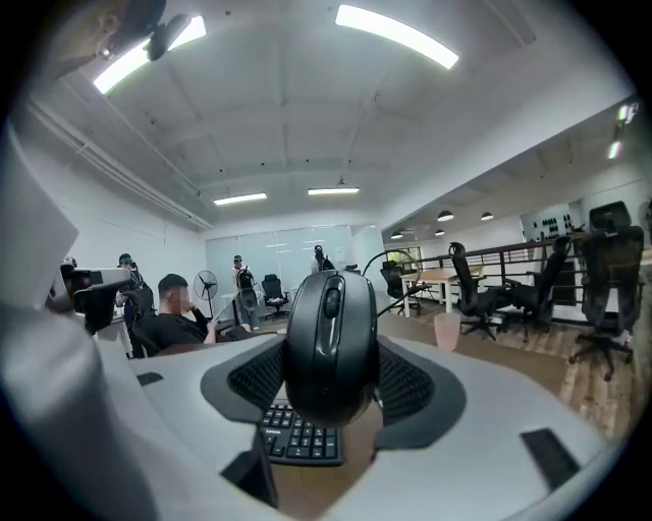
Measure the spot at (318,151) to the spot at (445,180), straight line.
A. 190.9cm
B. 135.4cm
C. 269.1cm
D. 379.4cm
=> C
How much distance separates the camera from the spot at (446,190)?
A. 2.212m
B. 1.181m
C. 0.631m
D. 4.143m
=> A
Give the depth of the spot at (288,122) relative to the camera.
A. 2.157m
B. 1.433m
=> A
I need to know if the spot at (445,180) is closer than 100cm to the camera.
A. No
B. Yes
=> A
